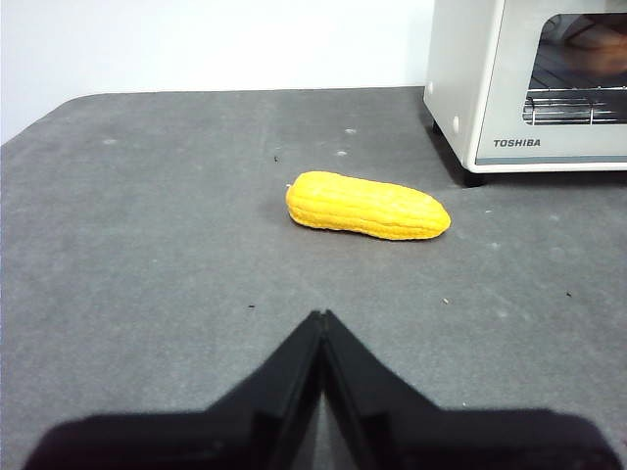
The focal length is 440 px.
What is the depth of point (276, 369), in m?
0.09
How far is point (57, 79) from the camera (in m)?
0.70
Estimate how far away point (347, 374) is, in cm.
9.1
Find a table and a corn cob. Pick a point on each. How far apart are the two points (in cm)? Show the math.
Table: pixel (148, 246), depth ≈ 36.4 cm
Corn cob: pixel (367, 206), depth ≈ 35.2 cm
Difference in the image plane ≈ 18.1 cm
Depth difference = 36.4 - 35.2 = 1.2 cm
Distance = sqrt(difference in the image plane^2 + depth difference^2) = sqrt(18.1^2 + 1.2^2) = 18.1 cm
